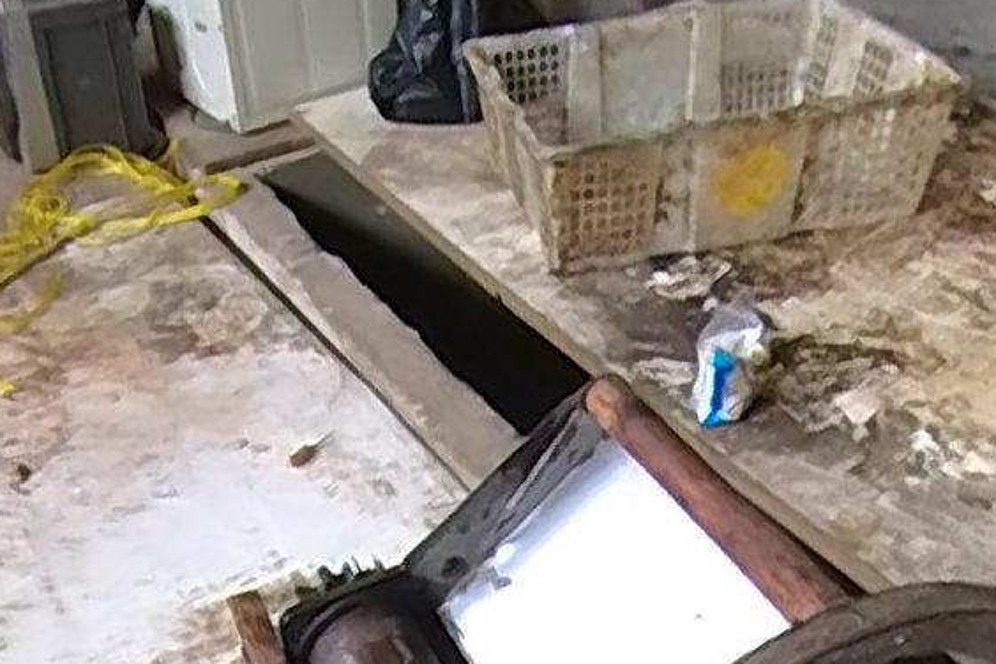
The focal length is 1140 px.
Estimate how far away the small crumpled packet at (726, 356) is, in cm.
103.8
